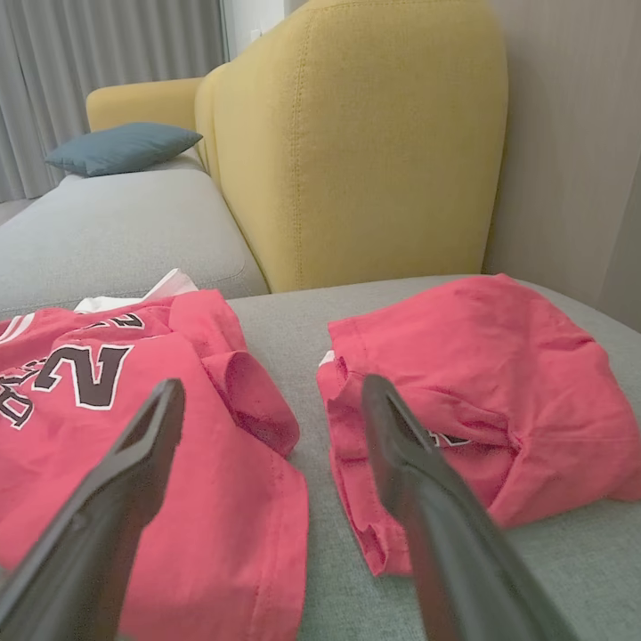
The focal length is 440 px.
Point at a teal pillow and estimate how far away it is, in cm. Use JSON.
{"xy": [121, 150], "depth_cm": 155.9}
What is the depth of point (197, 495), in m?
0.19
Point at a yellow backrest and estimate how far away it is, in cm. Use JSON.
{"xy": [351, 117], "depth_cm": 51.0}
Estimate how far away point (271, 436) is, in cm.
24.0
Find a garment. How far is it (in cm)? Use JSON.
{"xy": [498, 370], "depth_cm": 22.2}
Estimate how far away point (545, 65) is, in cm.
50.2
